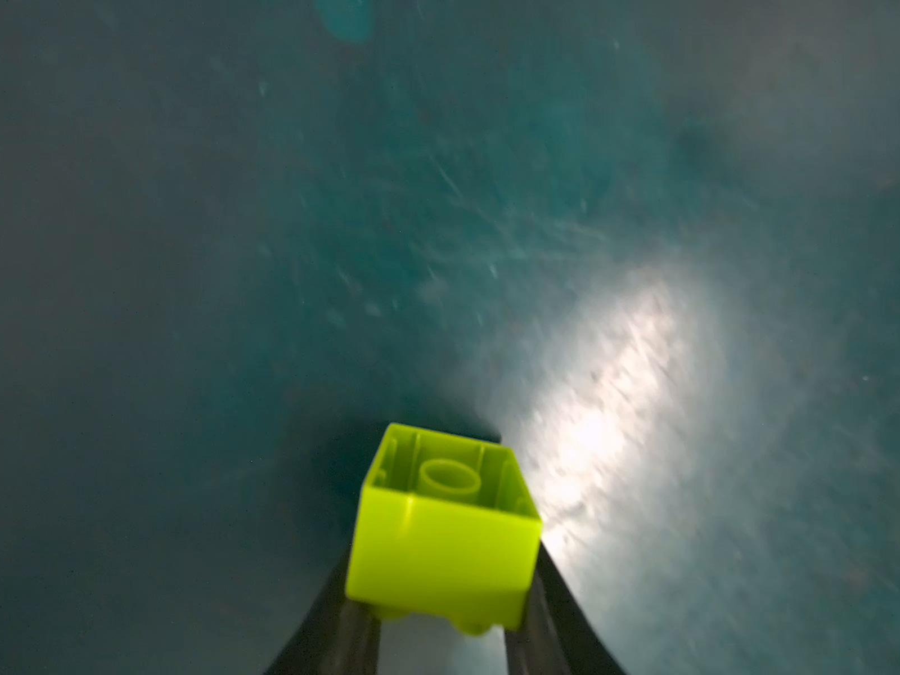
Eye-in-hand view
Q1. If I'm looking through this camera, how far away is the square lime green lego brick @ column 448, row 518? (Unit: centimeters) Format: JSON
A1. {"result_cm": 6.2}

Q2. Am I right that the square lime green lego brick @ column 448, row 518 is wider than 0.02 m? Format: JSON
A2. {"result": true}

